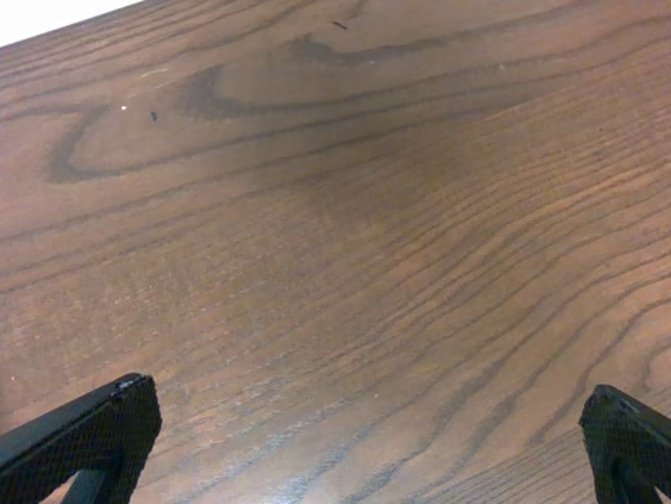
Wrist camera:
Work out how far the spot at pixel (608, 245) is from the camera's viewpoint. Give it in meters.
Approximately 0.265 m.
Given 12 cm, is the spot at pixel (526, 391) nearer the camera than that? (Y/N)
N
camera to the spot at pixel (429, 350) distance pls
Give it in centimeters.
Around 25.8 cm.
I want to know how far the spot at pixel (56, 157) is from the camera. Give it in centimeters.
About 28.6 cm from the camera.
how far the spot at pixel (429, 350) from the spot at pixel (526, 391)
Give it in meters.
It's about 0.060 m.
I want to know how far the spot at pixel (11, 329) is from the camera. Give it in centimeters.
The spot at pixel (11, 329) sits about 26.9 cm away.
